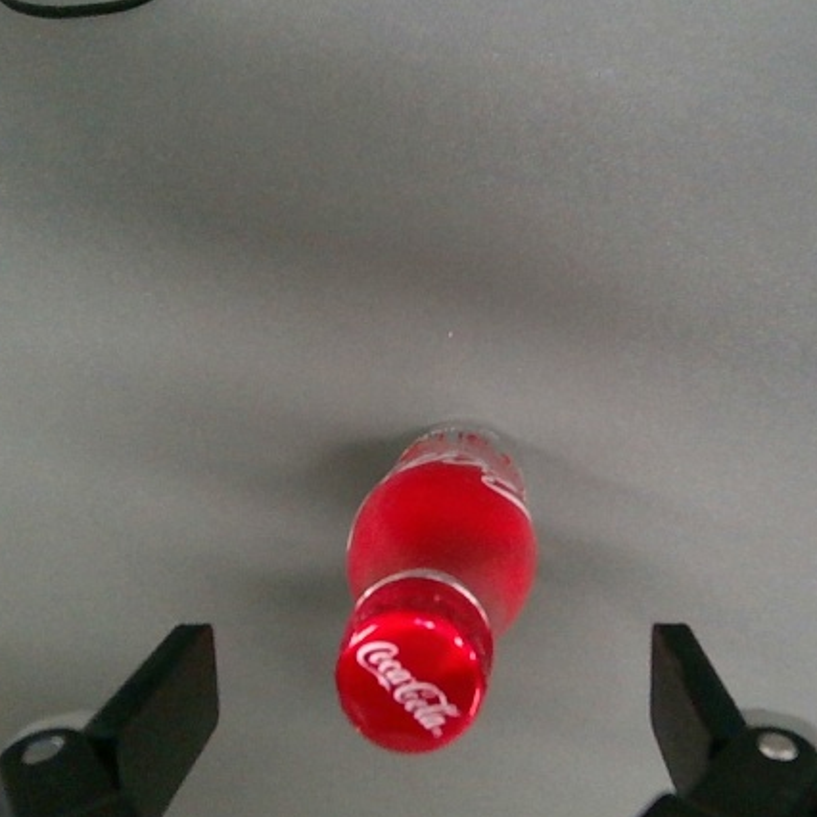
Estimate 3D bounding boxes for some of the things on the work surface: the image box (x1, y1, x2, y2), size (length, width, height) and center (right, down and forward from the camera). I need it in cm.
1. red coca-cola bottle: [336, 428, 535, 752], [4.5, 4.2, 18.1], [1.2, 3.0, 21.7] cm

